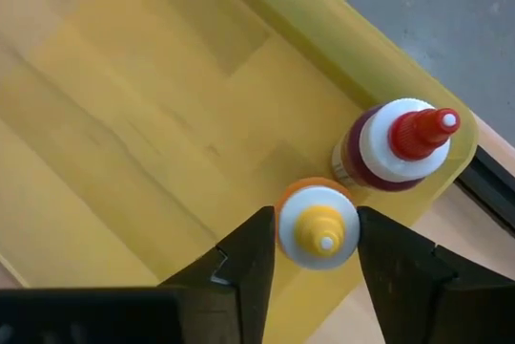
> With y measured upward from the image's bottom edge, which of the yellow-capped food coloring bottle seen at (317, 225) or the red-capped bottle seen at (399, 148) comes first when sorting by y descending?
the red-capped bottle
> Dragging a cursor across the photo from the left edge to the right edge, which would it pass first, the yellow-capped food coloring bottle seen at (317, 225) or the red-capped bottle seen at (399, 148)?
the yellow-capped food coloring bottle
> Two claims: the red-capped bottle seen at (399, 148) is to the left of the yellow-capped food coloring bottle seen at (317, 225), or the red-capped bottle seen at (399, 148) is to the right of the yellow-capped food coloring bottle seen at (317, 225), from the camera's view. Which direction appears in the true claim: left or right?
right
